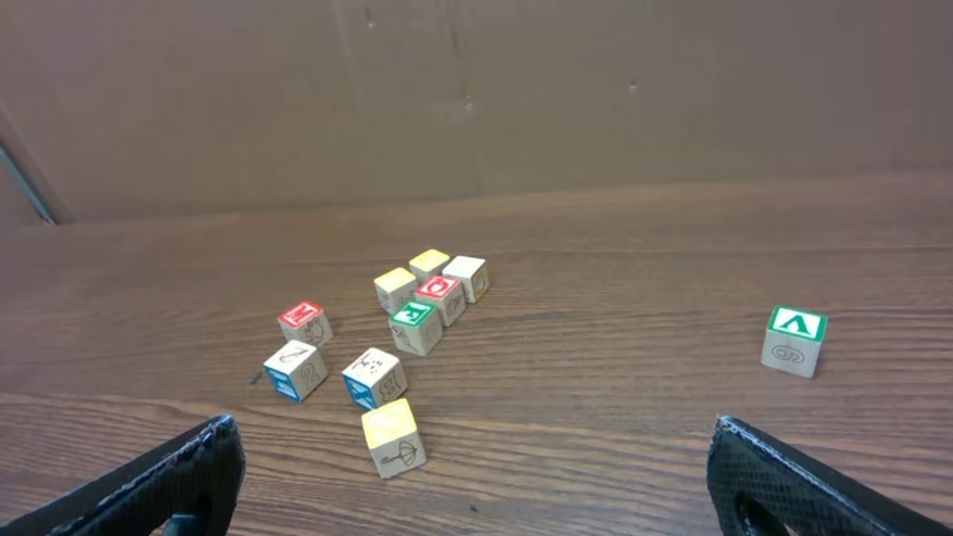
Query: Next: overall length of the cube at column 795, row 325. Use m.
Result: 0.041 meters
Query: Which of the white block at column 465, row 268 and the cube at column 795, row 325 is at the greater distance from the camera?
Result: the white block
